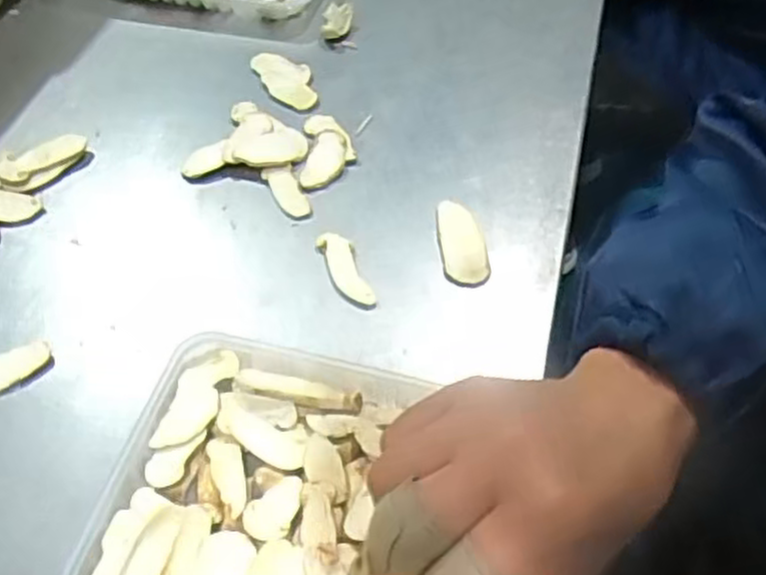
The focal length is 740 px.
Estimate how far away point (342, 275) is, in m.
0.419
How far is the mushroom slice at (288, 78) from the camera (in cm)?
53.7
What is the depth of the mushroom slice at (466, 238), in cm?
43.0
